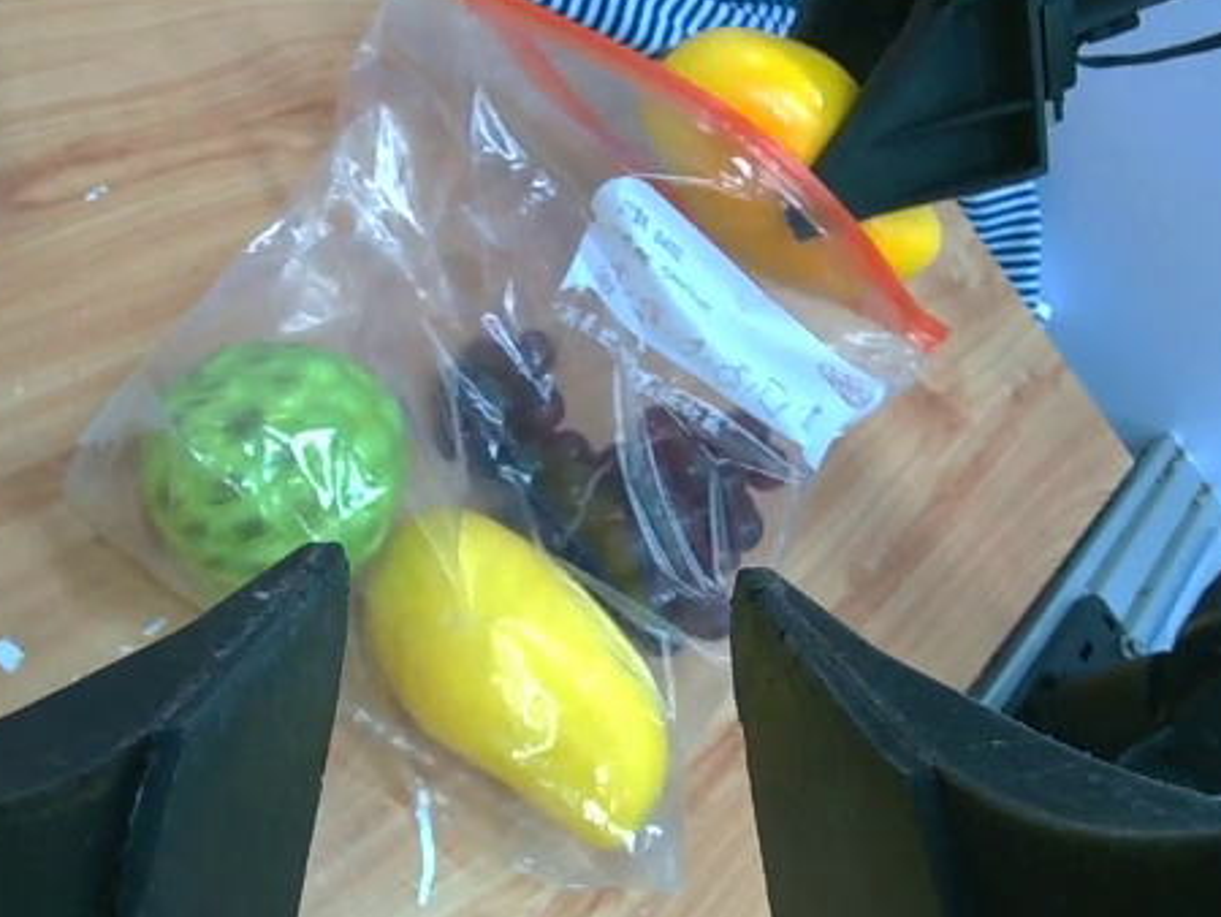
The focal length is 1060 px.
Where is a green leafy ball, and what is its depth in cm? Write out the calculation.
Pixel: (280, 454)
Endpoints: (144, 484), (406, 434)
Size in the image = √((406 − 144)² + (484 − 434)²) = 267 px
True size ≈ 7.2 cm
Depth = focal length × true size / size in the image = 1060 × 7.2 / 267 = 28.6 cm
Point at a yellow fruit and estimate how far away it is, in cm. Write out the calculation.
Pixel: (503, 657)
Endpoints: (468, 758), (581, 590)
Size in the image = √((581 − 468)² + (758 − 590)²) = 202 px
True size ≈ 6.1 cm
Depth = focal length × true size / size in the image = 1060 × 6.1 / 202 = 32.0 cm
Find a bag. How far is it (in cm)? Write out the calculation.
Pixel: (489, 370)
Endpoints: (346, 712), (742, 122)
Size in the image = √((742 − 346)² + (712 − 122)²) = 711 px
True size ≈ 22.2 cm
Depth = focal length × true size / size in the image = 1060 × 22.2 / 711 = 33.1 cm
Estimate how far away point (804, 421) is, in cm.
35.6
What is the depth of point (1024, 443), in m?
0.618
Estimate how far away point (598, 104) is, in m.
0.345
